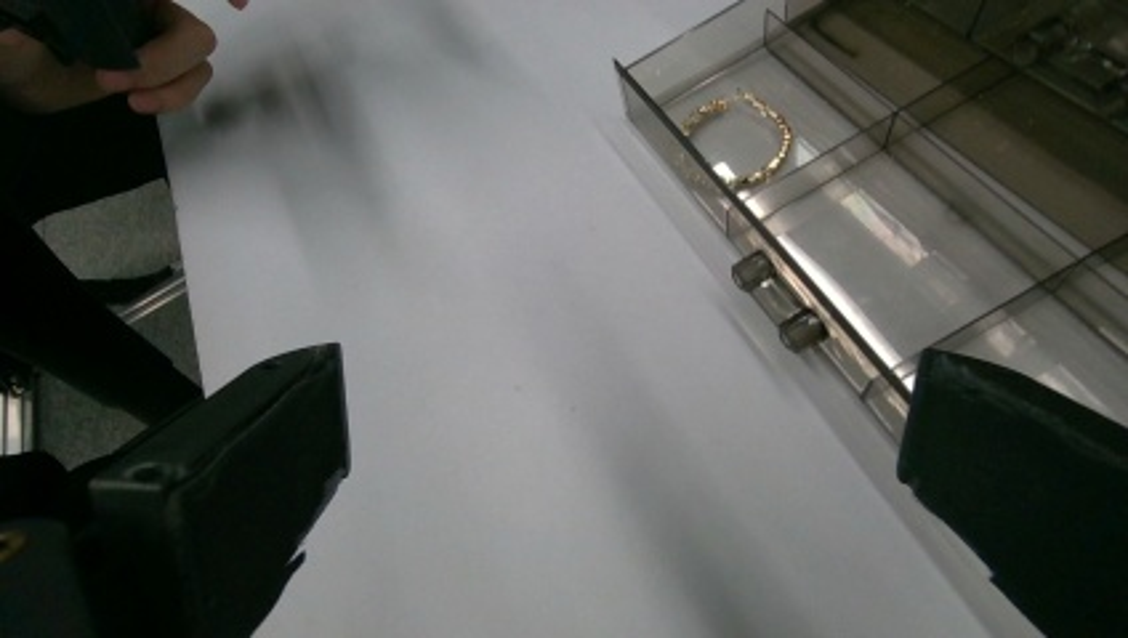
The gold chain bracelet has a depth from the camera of 23.9 cm.
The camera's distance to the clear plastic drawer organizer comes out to 20.5 cm.
